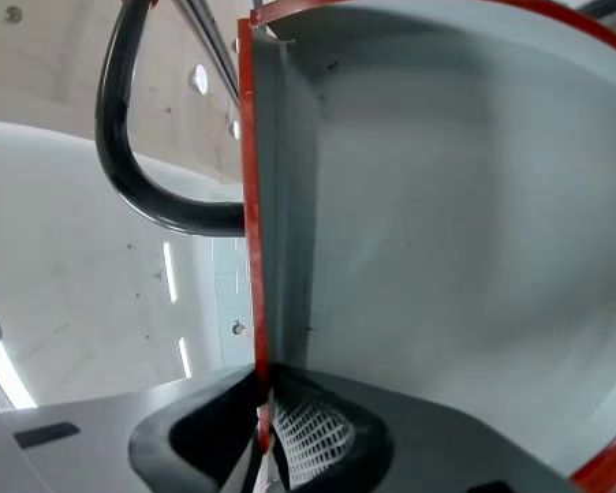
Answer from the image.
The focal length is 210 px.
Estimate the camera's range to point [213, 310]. I'd say 181.7 inches.
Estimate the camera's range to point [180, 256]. I'd say 171.5 inches.
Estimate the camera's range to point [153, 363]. I'd say 137.1 inches.
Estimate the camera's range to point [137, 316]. I'd say 124.7 inches.
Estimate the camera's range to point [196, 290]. I'd say 181.5 inches.
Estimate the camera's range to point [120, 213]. I'd say 109.3 inches.
